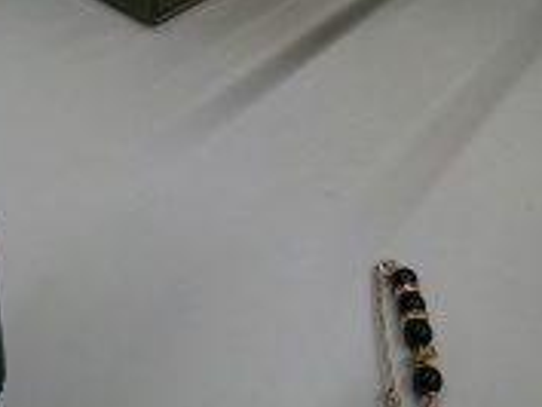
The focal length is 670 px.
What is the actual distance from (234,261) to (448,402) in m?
0.069

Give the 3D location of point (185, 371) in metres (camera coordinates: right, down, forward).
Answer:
(-0.021, 0.042, 0.165)

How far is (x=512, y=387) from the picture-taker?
0.177 m

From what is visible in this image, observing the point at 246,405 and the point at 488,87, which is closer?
the point at 246,405

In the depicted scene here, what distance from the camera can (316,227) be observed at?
20.4 cm

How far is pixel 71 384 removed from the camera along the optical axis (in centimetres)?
15.7

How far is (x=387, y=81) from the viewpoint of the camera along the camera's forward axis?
0.862 feet

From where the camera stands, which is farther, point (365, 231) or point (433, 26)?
point (433, 26)

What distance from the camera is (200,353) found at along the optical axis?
0.554ft

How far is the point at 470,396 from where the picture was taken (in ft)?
0.567

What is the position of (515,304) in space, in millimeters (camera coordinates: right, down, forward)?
(72, 30, 196)

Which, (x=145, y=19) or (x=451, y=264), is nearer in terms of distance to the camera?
(x=451, y=264)

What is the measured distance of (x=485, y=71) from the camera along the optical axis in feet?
0.914

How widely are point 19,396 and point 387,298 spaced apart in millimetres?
100

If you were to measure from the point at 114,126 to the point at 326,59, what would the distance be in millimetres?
92

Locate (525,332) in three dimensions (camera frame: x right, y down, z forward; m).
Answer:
(0.073, 0.037, 0.190)

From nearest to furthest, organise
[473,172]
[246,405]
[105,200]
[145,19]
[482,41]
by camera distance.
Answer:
[246,405], [105,200], [473,172], [145,19], [482,41]

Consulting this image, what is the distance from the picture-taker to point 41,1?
0.262 m

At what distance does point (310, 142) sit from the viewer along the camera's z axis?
230mm

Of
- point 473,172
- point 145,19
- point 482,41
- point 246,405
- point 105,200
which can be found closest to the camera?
point 246,405

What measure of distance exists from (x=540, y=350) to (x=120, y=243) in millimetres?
122

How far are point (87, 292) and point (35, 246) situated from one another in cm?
2.2

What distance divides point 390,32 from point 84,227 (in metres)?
0.165
